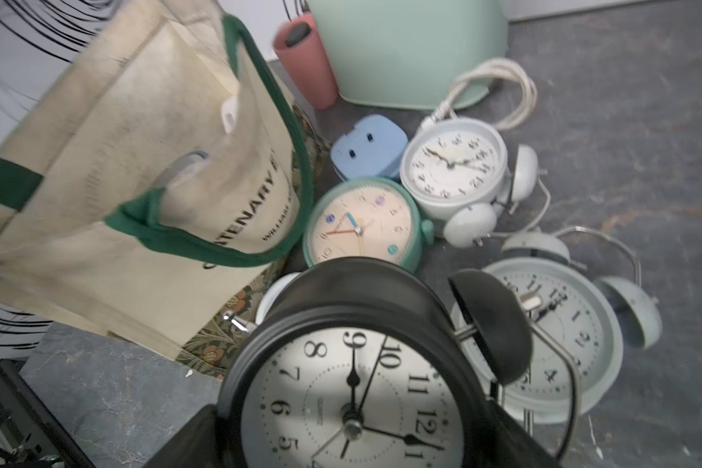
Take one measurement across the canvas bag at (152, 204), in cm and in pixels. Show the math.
Real size: about 25.4 cm
Edge pixels: (37, 106), (246, 284)
Apparent size = sqrt((246 - 37)^2 + (284 - 106)^2) = 275 px
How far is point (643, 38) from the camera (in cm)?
32.9
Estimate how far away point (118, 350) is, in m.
0.423
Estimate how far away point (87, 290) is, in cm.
19.0
